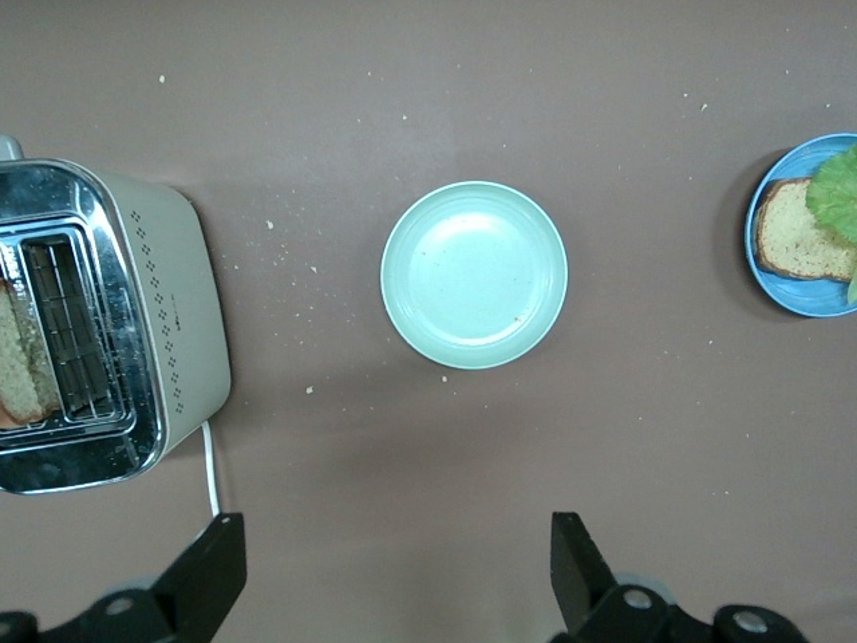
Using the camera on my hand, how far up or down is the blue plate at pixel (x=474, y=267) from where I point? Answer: up by 3.6 inches
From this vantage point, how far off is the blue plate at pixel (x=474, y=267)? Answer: 22.3 inches
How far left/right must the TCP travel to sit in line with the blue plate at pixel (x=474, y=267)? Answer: right by 2.2 inches
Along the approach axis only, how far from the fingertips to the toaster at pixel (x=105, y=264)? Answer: 8.6 inches
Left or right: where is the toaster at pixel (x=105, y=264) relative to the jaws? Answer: left
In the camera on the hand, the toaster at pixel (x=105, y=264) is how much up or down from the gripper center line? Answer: up by 3.5 inches
